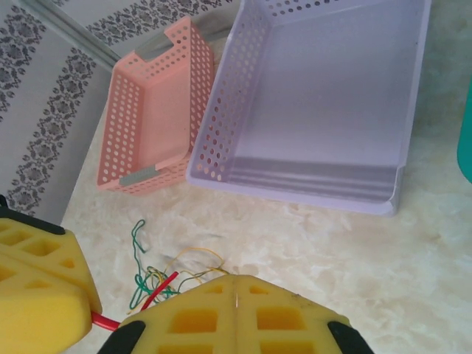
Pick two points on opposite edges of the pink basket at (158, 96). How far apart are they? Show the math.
True size ≈ 31.8 cm
Opposite edges: (140, 194), (172, 25)
Size in the image = √((172 - 140)² + (194 - 25)²) = 172 px
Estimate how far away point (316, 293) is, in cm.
33.0
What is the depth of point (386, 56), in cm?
37.6
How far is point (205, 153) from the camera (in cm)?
40.6
